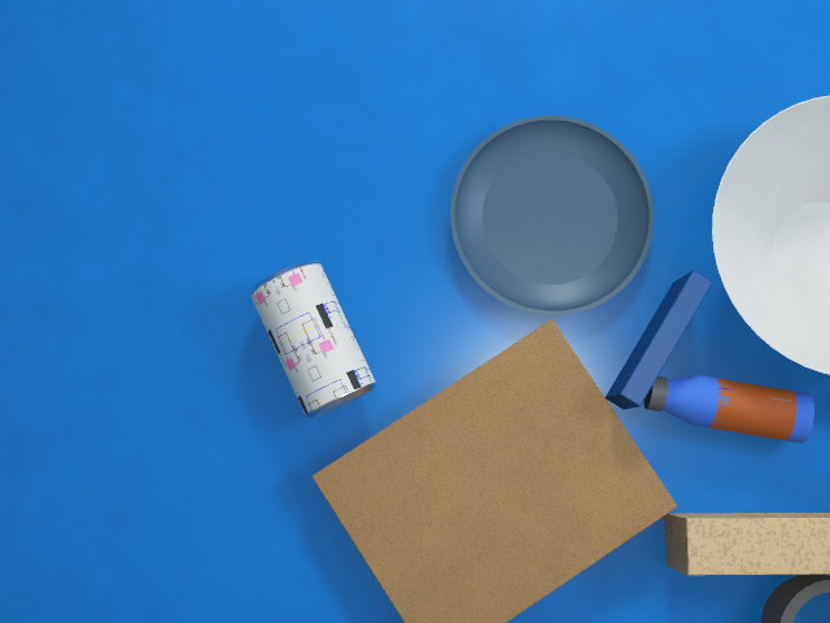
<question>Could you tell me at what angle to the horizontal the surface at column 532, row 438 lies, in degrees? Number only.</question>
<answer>0</answer>
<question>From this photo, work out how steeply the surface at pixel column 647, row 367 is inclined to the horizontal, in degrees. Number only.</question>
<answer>0</answer>
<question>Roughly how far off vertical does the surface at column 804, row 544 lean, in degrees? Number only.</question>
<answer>90</answer>
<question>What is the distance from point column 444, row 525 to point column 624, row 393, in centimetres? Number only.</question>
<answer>19</answer>
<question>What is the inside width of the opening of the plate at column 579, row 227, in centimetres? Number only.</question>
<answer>17</answer>
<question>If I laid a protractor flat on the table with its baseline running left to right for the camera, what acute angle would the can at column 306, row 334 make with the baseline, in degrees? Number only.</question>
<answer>65</answer>
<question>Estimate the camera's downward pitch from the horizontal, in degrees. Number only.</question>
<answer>83</answer>
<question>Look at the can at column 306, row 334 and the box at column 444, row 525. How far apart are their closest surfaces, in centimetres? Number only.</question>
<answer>3</answer>
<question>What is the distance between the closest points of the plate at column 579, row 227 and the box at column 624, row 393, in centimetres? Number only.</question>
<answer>3</answer>
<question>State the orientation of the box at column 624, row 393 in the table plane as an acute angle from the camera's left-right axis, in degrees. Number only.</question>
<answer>58</answer>
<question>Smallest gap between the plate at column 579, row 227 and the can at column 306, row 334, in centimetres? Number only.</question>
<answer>11</answer>
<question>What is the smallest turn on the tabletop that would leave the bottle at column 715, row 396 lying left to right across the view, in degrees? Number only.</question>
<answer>10</answer>
